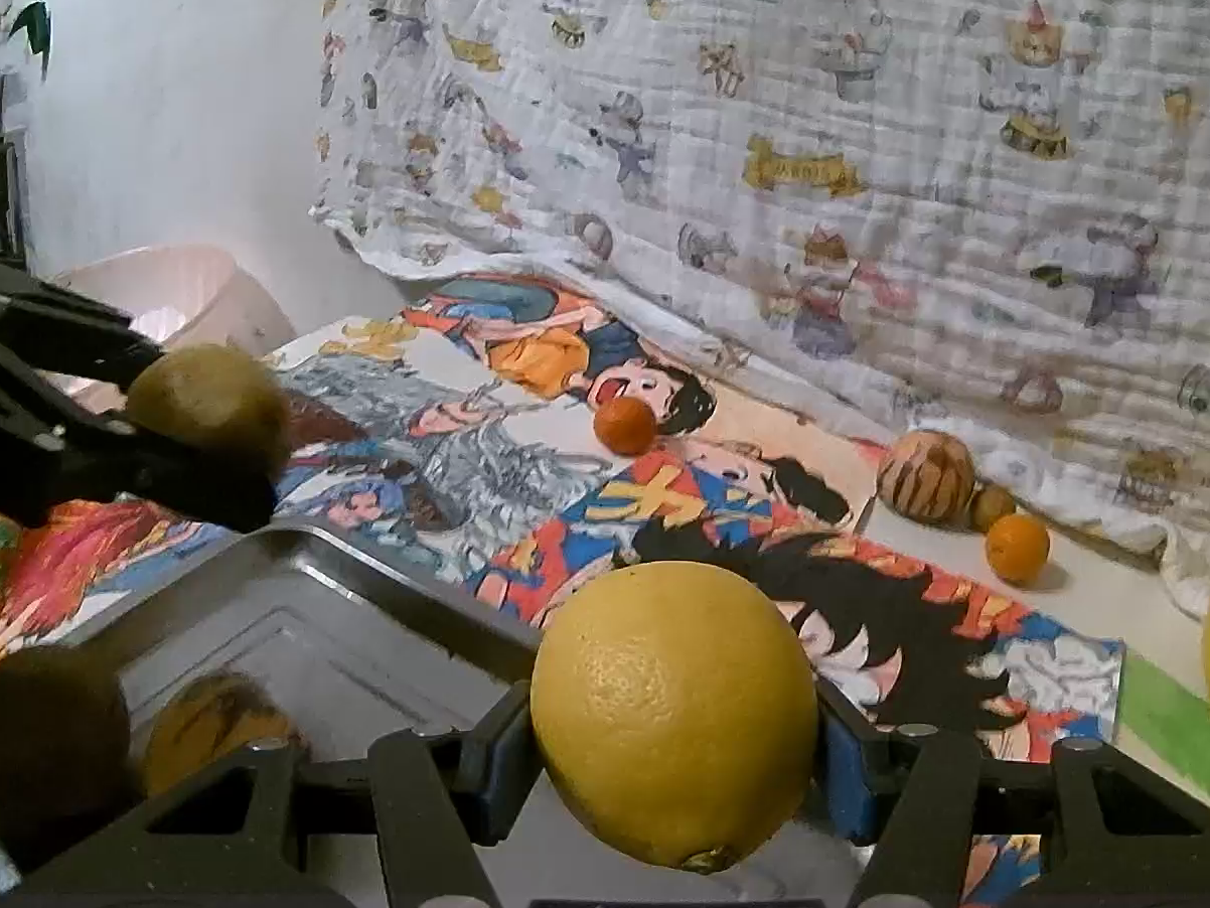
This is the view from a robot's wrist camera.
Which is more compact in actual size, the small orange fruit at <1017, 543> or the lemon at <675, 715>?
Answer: The small orange fruit
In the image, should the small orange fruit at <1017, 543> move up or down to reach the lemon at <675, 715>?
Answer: Down
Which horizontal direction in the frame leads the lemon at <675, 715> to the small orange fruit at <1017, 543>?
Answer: Right
